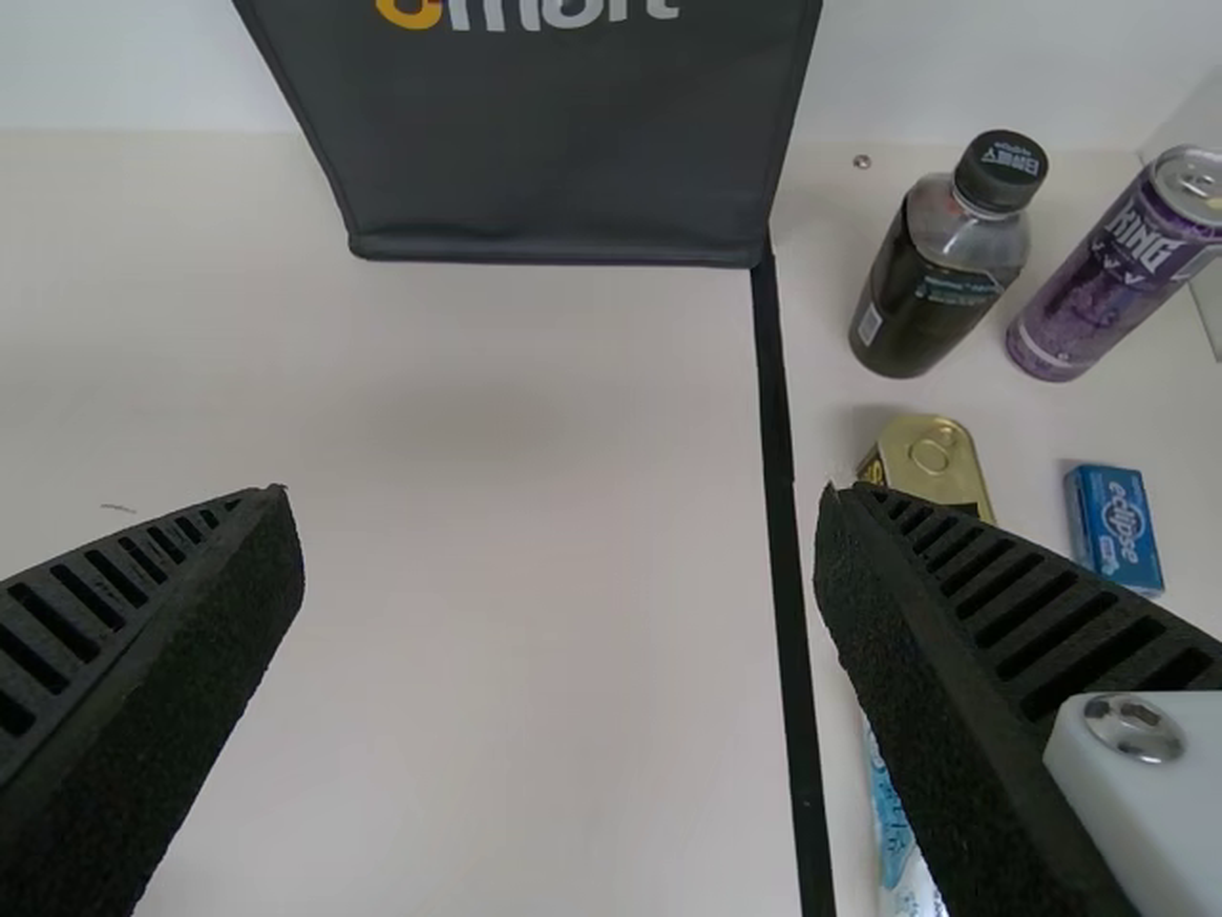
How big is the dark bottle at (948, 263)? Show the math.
Physical size: about 16.2 cm
Opposite edges: (895, 377), (1011, 131)
Size in pixels = sqrt((1011 - 895)^2 + (377 - 131)^2) = 272 px
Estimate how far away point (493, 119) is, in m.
0.432
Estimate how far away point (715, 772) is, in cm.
40.2
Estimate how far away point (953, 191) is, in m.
0.391
